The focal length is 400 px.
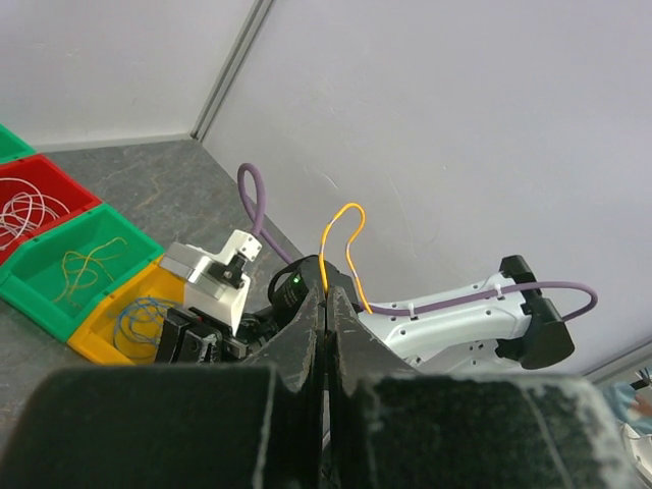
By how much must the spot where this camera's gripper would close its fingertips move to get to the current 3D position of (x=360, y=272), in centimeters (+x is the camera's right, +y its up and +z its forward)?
(6.8, -4.4, 79.8)

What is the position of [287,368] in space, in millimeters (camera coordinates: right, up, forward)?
(-9, -24, 77)

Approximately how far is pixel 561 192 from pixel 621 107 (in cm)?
15.6

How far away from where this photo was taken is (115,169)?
783 mm

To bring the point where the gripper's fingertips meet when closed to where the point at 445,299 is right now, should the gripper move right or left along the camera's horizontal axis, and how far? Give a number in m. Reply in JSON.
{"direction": "right", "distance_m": 0.125}

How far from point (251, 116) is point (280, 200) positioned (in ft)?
0.700

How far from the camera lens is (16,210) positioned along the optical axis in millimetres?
576

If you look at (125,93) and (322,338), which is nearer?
(322,338)

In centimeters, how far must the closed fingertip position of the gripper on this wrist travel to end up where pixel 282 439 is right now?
10.3

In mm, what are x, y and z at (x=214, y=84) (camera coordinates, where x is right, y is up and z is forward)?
(-285, 391, 961)

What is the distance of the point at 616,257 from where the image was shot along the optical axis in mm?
698

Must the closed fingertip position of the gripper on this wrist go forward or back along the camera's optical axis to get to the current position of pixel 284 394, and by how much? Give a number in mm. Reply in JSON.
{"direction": "back", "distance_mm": 108}

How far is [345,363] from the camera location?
79 mm

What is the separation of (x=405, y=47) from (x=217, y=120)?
0.508m

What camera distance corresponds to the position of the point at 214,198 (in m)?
0.904

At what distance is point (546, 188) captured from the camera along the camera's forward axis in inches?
28.30

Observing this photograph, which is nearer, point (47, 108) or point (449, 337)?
point (449, 337)

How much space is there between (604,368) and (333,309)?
2.733 feet

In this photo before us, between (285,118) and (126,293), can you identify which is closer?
(126,293)

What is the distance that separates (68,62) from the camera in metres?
0.658

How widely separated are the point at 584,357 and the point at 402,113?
59.8 cm

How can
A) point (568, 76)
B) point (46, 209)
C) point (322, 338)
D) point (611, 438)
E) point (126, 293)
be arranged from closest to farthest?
point (611, 438), point (322, 338), point (126, 293), point (46, 209), point (568, 76)

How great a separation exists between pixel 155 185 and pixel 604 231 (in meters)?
0.858

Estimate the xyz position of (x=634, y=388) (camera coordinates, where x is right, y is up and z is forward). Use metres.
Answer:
(0.644, -0.306, 0.843)

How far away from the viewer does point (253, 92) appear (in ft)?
3.104

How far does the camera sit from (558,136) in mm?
688

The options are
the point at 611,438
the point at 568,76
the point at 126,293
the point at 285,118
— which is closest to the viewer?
the point at 611,438
